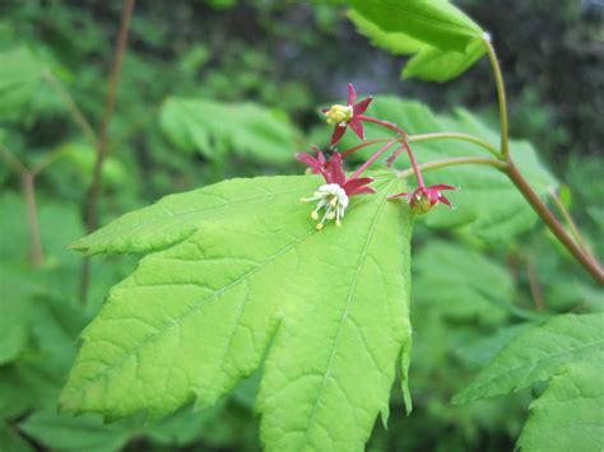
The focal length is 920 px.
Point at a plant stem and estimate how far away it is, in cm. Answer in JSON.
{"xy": [500, 97], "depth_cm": 18.2}
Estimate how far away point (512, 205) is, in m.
0.208
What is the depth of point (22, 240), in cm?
34.3
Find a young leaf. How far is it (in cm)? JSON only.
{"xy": [227, 130], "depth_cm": 31.4}
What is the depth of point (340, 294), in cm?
15.3
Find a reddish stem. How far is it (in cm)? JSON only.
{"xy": [372, 158], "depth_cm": 16.7}
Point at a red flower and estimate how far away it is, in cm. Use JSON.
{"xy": [337, 191], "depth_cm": 16.1}
